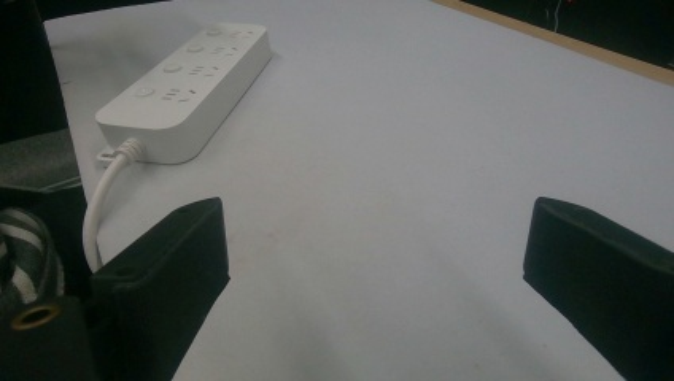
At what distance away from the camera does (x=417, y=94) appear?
335mm

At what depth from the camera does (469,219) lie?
0.219 meters

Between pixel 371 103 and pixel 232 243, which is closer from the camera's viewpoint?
pixel 232 243

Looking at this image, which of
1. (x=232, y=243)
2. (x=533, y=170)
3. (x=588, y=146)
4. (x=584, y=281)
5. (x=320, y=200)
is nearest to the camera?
(x=584, y=281)

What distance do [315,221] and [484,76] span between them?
0.266m

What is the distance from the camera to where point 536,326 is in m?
0.169

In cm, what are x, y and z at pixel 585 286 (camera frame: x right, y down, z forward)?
(5.5, 2.1, 7.6)

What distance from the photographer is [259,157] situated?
26.0cm

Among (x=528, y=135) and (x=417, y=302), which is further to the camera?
(x=528, y=135)

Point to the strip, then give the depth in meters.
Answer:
(186,75), 0.289 meters

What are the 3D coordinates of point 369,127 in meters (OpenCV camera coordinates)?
(0.028, -0.053, 0.291)

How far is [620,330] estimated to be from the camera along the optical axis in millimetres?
69

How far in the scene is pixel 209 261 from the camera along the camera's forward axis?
0.078 m

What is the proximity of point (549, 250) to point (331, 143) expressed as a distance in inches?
8.04

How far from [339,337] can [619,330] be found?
0.117 metres

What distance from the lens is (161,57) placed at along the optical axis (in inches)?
15.19

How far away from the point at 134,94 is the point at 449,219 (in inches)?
9.83

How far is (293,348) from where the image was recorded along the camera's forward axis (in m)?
0.160
